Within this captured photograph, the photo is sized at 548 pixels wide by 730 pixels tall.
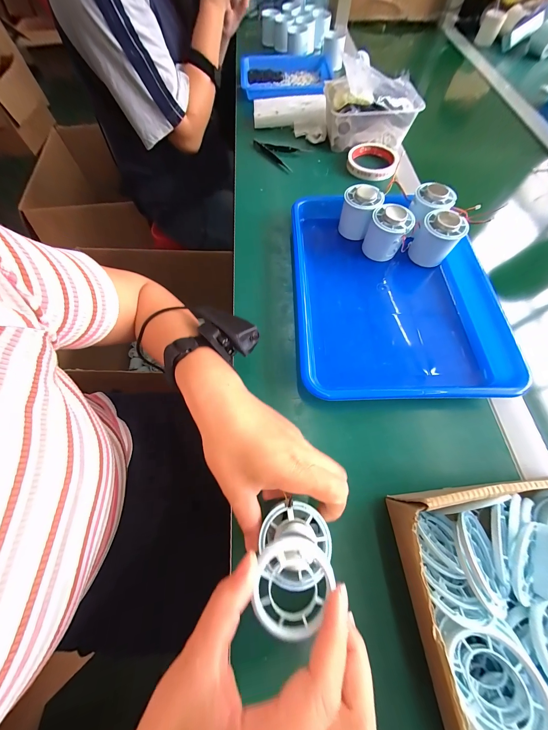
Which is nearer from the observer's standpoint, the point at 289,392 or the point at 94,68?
the point at 289,392

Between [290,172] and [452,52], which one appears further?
[452,52]

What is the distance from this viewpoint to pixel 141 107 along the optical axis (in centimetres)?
47.6

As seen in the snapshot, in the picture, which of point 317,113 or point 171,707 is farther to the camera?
point 317,113

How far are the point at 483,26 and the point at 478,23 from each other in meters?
0.033

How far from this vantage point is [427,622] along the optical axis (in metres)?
0.160

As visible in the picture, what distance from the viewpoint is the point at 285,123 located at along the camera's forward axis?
0.511 metres

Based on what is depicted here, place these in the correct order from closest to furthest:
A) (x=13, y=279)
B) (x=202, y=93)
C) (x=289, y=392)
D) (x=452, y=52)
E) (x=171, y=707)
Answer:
(x=171, y=707) < (x=13, y=279) < (x=289, y=392) < (x=202, y=93) < (x=452, y=52)

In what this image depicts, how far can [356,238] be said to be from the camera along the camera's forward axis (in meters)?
0.379

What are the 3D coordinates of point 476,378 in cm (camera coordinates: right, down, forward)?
(24.1, 1.6, 29.1)

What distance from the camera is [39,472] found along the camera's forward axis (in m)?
0.169

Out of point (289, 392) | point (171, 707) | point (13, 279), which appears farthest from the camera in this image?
point (289, 392)

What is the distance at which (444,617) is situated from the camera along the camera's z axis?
18.3 cm

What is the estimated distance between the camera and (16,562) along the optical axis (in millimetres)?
154

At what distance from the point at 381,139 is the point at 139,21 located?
45.9cm

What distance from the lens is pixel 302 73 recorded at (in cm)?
59.9

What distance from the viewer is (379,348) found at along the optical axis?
1.000ft

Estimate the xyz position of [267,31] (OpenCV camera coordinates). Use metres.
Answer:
(-0.020, -0.965, 0.705)

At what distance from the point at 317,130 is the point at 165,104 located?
303 mm

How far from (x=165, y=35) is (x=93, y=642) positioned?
40.07 inches

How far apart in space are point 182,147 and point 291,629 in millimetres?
793

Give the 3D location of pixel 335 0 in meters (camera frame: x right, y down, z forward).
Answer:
(0.181, -1.068, 0.713)

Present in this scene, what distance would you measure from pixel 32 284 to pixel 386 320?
0.359 m
